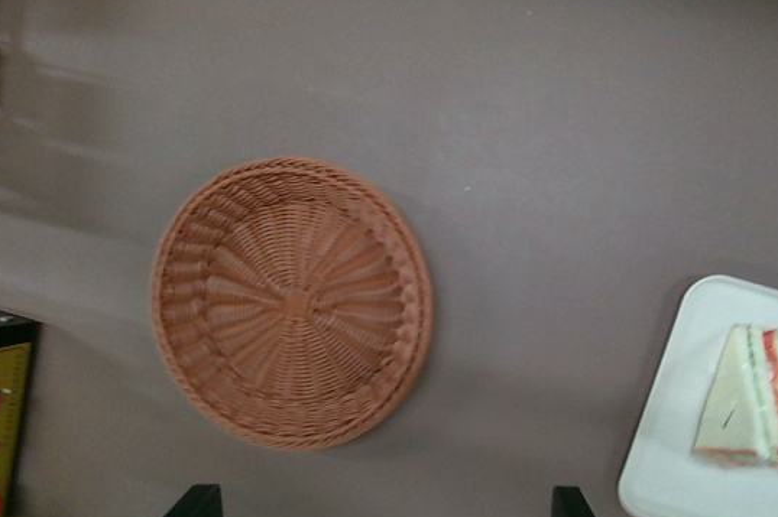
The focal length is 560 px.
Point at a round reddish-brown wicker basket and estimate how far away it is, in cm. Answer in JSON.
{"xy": [292, 292], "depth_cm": 60.0}
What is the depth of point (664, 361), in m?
0.574
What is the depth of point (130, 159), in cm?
61.8
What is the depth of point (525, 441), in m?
0.604
